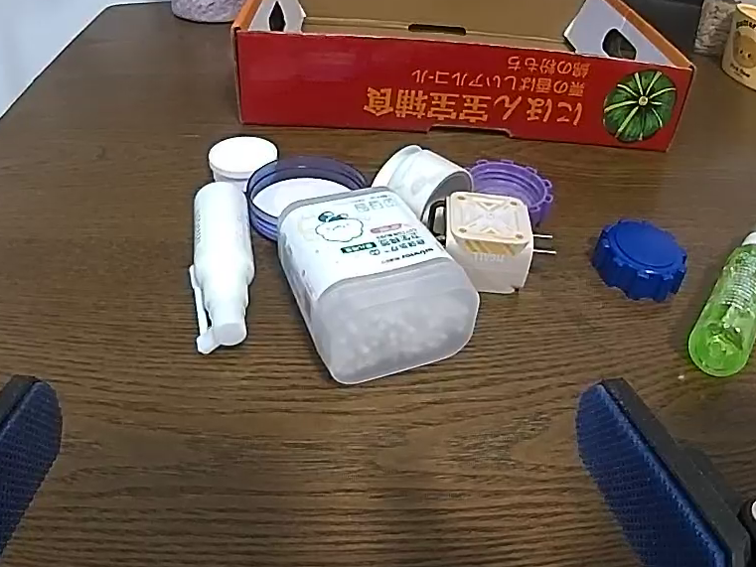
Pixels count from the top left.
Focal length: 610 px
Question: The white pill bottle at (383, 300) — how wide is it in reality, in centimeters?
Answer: ~6.3 cm.

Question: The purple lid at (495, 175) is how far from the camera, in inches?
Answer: ~13.4 in.

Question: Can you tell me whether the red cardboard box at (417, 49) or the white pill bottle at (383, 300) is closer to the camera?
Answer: The white pill bottle.

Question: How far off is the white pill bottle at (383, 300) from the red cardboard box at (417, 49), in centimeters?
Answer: ~20.6 cm.

